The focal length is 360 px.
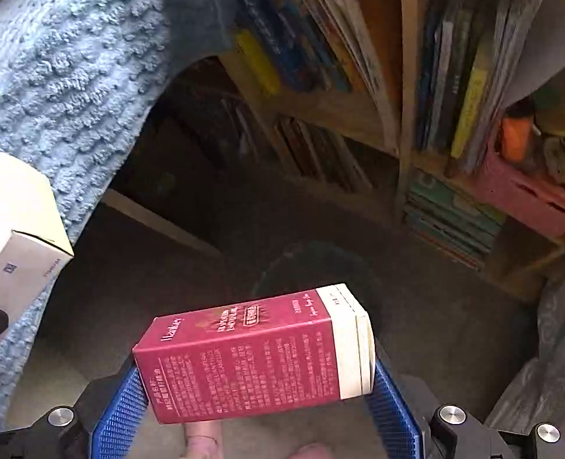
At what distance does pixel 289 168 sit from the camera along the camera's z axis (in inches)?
36.77

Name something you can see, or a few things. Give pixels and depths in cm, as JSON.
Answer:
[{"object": "pink basket", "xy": [532, 191], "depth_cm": 37.4}, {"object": "wooden bookshelf", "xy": [410, 69], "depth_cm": 33.8}, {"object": "red carton", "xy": [258, 357], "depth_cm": 9.3}, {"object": "dark round bin", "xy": [310, 261], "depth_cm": 66.0}]

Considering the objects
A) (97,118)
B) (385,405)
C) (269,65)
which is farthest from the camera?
(269,65)

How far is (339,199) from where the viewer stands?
36.97 inches

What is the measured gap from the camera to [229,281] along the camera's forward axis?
0.941 meters

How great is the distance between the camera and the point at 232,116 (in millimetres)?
830

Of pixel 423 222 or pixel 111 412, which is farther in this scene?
pixel 423 222

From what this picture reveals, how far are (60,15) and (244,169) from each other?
802 mm

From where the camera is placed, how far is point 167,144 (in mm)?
834

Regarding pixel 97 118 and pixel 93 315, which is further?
pixel 93 315

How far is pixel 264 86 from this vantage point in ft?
1.978

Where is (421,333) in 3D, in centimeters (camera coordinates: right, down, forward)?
(33.5, 24.2, 78.5)

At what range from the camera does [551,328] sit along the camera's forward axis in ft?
1.676

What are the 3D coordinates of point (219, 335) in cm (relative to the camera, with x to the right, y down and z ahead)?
(-1.7, 2.9, 9.6)

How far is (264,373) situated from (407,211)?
0.729m

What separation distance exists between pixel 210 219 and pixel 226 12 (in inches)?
28.54

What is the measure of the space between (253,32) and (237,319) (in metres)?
0.508

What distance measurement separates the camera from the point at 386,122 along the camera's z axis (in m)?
0.443
